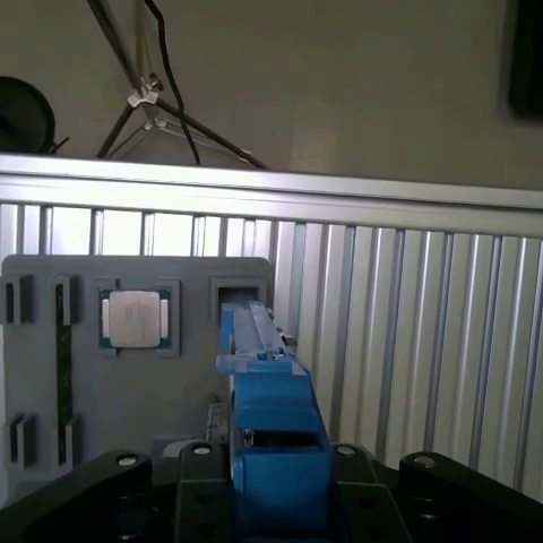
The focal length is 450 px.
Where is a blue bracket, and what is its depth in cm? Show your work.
Position in the image: (281, 446)
Endpoints: (231, 424), (319, 412)
Span in the image = √((319 − 231)² + (424 − 412)²) = 89 px
Actual span ≈ 2.3 cm
Distance from the camera = focal length × actual span ÷ span in the image = 450 × 2.3 ÷ 89 = 11.6 cm
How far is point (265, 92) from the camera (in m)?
1.13
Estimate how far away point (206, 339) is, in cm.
34.3
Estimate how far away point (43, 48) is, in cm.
109.2
